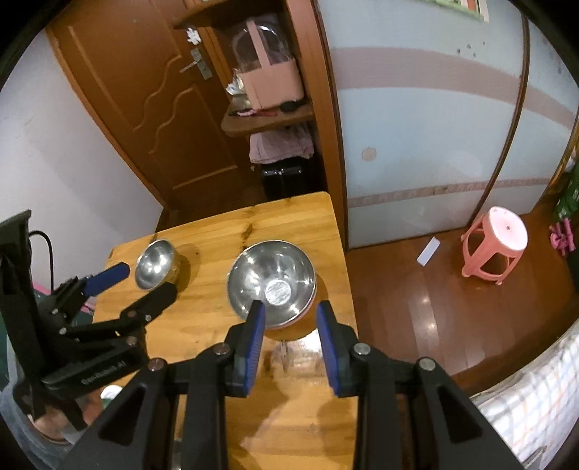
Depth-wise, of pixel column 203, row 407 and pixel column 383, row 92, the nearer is pixel column 203, row 407.
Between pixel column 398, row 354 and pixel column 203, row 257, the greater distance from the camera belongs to pixel column 398, row 354.
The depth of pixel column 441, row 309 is 0.82 m.
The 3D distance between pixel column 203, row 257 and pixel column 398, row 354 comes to 0.85 m.
